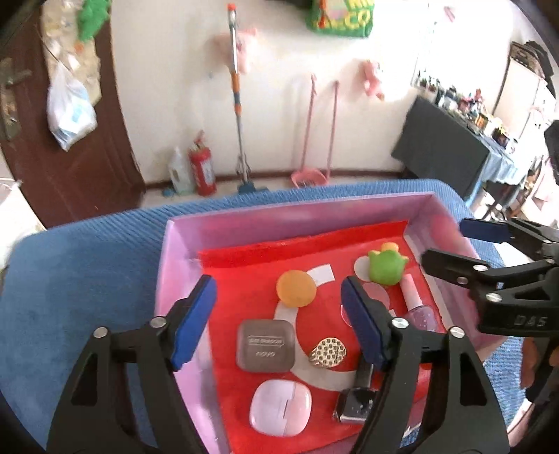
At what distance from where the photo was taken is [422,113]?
1032 millimetres

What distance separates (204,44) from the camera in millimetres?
714

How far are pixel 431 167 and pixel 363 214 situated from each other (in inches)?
49.90

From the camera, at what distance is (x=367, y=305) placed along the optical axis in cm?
8.4

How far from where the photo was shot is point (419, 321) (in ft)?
0.554

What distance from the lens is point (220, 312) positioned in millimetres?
189

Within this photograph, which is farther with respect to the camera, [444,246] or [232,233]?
[444,246]

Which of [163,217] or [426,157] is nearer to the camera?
[163,217]

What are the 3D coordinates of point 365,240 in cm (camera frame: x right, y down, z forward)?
(10.6, 2.1, 24.5)

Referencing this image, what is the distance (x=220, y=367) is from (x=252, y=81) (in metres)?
1.140

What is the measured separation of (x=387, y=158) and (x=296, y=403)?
169.3 cm

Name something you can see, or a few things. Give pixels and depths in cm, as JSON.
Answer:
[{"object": "dark-draped table", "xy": [450, 154], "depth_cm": 89.9}, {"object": "white wall", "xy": [167, 87], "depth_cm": 83.8}]

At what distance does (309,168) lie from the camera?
1406mm

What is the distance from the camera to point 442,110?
2.883 feet

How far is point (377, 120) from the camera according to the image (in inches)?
46.81

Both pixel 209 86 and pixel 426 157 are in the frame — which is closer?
pixel 209 86

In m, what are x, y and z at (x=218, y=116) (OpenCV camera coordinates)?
(-0.316, -0.578, 1.036)

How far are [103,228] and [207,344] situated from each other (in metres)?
0.223
